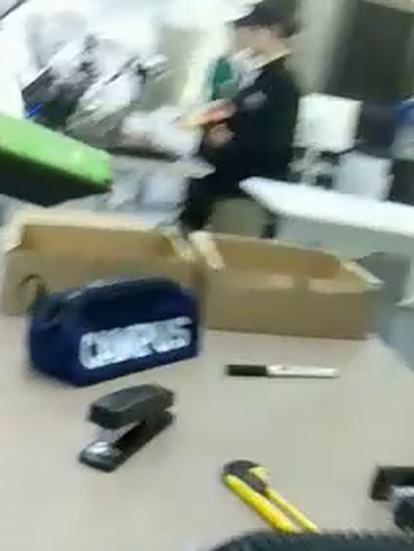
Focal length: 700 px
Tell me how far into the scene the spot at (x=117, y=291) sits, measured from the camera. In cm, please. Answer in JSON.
{"value_cm": 75}
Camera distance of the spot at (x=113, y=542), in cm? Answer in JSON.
{"value_cm": 47}
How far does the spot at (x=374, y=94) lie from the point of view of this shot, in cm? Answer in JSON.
{"value_cm": 637}
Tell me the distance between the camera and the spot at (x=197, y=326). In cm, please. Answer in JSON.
{"value_cm": 82}
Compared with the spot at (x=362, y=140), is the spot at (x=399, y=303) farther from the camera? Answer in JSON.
{"value": false}
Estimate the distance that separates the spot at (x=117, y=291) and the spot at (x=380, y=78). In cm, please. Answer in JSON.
{"value_cm": 615}
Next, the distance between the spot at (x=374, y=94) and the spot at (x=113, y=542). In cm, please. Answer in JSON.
{"value_cm": 642}
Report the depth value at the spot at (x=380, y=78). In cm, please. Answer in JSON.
{"value_cm": 634}
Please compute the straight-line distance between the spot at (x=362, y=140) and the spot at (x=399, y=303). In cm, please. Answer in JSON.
{"value_cm": 261}
